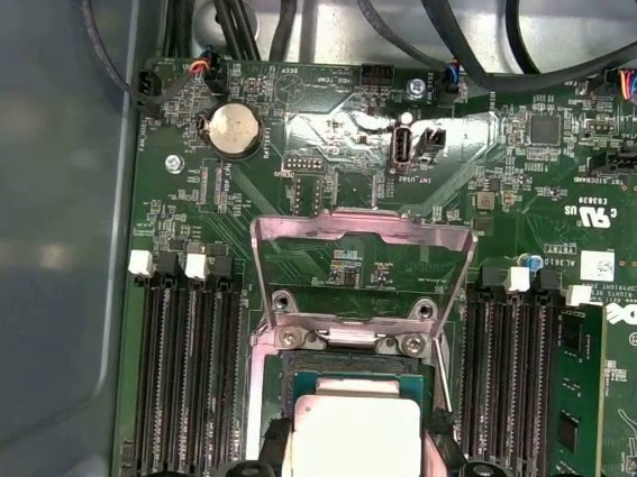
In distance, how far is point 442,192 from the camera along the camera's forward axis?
0.576 feet

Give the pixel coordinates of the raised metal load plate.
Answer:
[360, 231]

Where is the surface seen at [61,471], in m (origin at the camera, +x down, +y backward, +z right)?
(0.078, -0.148, -0.086)

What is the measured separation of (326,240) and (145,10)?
121mm

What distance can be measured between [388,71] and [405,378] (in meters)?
0.118

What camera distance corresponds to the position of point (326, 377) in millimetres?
154

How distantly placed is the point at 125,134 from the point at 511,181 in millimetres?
153

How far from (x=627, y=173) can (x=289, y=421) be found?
159 mm

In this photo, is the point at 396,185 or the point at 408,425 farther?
the point at 396,185

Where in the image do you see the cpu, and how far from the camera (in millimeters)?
(352, 441), 145 millimeters

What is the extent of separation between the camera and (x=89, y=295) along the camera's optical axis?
159mm

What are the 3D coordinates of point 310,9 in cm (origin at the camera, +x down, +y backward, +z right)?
(-10.1, -19.8, -0.3)

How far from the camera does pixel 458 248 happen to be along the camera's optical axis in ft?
0.569

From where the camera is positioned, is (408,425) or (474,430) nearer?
(408,425)

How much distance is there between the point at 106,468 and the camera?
172 mm

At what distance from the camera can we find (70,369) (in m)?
0.149

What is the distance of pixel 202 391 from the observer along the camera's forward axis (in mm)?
172

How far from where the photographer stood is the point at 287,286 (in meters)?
0.176
